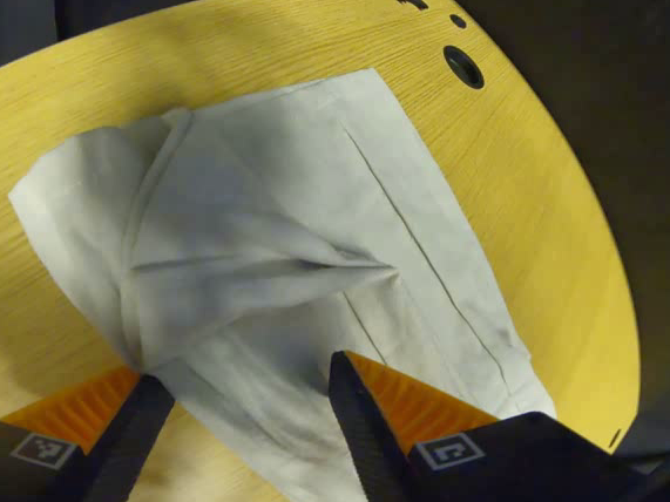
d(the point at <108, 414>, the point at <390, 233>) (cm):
16.4
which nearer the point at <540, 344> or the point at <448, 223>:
point at <448, 223>
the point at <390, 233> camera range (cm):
20.5
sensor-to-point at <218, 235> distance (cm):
14.9
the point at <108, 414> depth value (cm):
8.8
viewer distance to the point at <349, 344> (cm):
17.6
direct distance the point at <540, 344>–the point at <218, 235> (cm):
28.7
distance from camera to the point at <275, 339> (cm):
15.7
